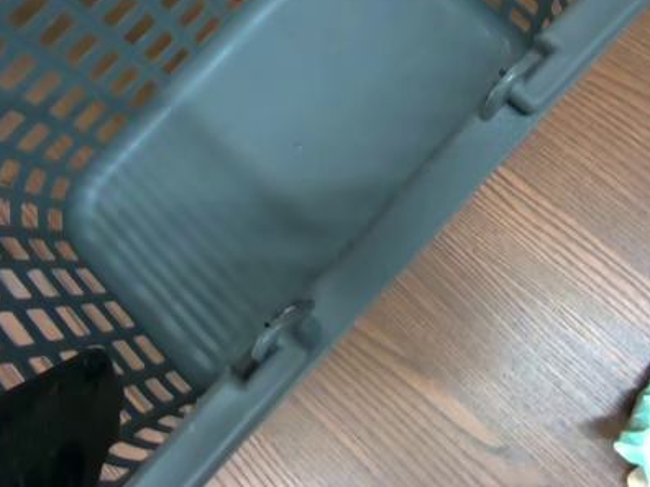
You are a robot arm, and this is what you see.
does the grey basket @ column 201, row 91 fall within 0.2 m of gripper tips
no
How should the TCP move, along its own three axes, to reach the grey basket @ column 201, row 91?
left: 0.155 m, then down: 0.047 m, then forward: 0.371 m
